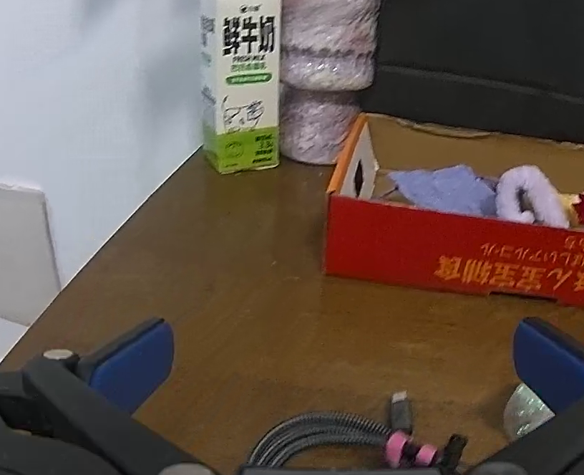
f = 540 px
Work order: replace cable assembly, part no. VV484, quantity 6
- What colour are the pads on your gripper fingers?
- Dark blue
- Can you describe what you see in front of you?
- I see a brown tabletop with an open box holding some soft fabric items, and a tall carton standing near the wall beside a stack of wrapped, pinkish objects. Close to my gripper there is a coiled cable with something pink on it, and a shiny rounded object is partly hidden by the finger on the right.
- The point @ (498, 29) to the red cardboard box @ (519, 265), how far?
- Best guess: 28.3 cm.
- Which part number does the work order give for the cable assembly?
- VV484
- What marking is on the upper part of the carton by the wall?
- It has large black Chinese characters with the words "FRESH MILK" beneath them.
